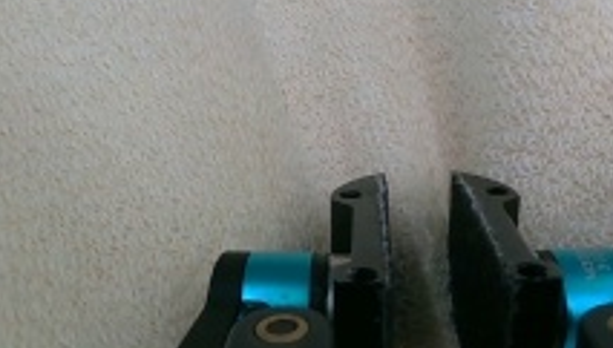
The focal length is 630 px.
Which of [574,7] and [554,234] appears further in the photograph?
[574,7]

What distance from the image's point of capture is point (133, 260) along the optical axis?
0.121 metres

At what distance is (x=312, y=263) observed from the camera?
85 mm

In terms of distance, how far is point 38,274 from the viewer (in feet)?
0.405

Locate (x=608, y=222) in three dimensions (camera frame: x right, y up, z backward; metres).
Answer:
(0.055, -0.009, -0.109)

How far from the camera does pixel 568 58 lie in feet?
0.415

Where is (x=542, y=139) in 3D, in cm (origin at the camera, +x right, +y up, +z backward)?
(4.6, 0.7, -12.0)

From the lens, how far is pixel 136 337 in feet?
0.367

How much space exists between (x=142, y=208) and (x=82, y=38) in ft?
0.145

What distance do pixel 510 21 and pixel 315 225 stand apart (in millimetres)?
61

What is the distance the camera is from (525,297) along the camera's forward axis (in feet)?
0.243

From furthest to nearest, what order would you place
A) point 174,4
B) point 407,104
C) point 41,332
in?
point 174,4 > point 407,104 > point 41,332

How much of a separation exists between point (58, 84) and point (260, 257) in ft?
0.269

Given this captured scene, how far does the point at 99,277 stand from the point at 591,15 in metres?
0.116

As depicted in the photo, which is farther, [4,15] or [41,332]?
[4,15]

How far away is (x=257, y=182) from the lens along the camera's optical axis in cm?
12.6

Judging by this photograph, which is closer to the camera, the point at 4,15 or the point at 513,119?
the point at 513,119

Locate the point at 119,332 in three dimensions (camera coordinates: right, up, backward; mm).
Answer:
(-33, -28, -112)

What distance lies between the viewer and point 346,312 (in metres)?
0.075

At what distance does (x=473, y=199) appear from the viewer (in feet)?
0.306

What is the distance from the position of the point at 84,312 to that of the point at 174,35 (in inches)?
2.69

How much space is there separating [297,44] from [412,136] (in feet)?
0.130

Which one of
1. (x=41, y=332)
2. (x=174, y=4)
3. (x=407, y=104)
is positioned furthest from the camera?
(x=174, y=4)
